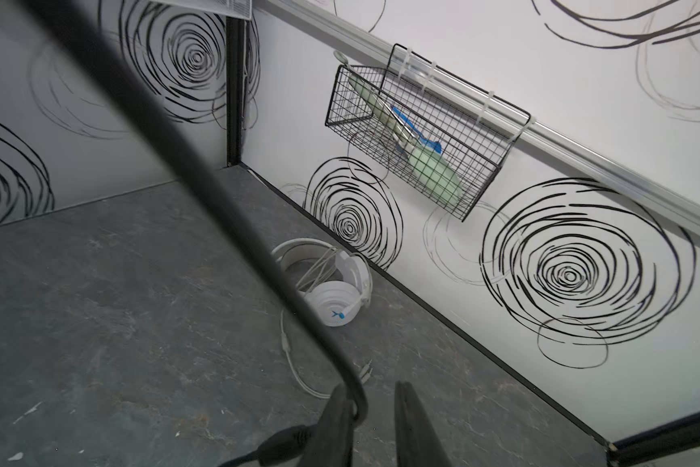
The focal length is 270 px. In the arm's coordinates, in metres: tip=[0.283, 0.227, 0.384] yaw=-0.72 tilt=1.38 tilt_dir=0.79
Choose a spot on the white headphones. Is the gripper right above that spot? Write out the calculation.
White headphones: at (335, 302)
Going straight down, the gripper lands: below the image
Offset right in the image ≈ 0.032 m
Offset up in the image ≈ 0.276 m
Image right, in the arm's axes = (cos(yaw), sin(yaw)) = (cos(-0.72), sin(-0.72)) = (0.752, -0.659)
Image up, in the arm's axes = (-sin(yaw), cos(yaw)) = (0.659, 0.752)
Move = offset right * image right + offset up * image up = 0.032 * (0.752, -0.659) + 0.276 * (0.659, 0.752) = (0.206, 0.186) m
Goal = tip + move = (0.283, 0.227) + (0.206, 0.186) = (0.489, 0.413) m
Distance to move = sqrt(0.206^2 + 0.186^2) = 0.278 m
Lined up (within 0.02 m)? 0.278 >= 0.02, so no
